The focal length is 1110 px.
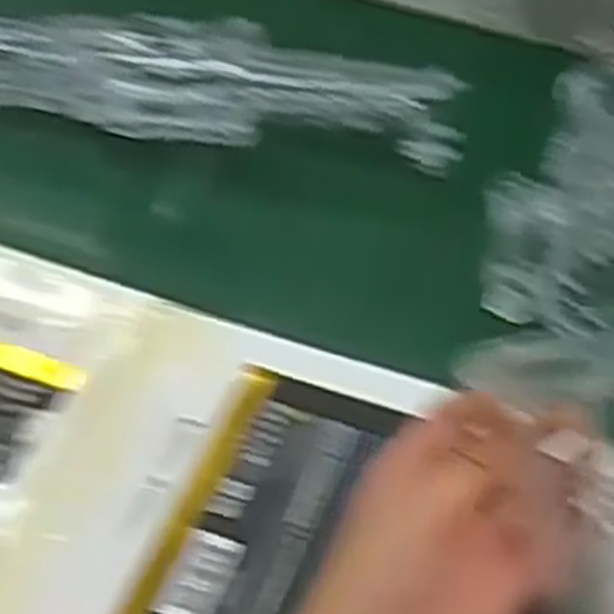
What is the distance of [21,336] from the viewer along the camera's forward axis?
0.56 m

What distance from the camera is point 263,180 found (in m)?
0.96

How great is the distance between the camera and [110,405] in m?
0.53

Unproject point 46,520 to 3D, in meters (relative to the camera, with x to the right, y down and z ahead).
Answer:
(-0.117, 0.096, 0.497)

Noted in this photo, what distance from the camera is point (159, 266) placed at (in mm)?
989

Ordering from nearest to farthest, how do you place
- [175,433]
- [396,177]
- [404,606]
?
1. [404,606]
2. [175,433]
3. [396,177]

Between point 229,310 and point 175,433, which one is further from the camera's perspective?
point 229,310

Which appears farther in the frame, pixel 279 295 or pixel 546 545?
pixel 279 295

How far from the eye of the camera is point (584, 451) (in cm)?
42.4

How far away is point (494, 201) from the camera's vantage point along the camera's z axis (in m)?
0.59

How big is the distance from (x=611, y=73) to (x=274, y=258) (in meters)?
0.41

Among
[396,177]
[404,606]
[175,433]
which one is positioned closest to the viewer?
[404,606]

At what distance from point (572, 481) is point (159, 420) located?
0.20m

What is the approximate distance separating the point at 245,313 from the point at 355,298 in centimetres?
10.2

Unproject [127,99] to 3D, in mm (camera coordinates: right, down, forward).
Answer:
(-102, -118, 639)

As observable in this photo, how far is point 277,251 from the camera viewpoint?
3.258 ft

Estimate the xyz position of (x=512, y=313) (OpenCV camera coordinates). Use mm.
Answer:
(103, 3, 551)

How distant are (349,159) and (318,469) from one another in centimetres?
47.6

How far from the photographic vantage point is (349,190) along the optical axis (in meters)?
0.96

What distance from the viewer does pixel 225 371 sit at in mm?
550

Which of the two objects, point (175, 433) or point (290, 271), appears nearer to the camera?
point (175, 433)

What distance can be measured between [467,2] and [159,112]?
272mm

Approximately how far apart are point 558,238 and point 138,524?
0.27 metres
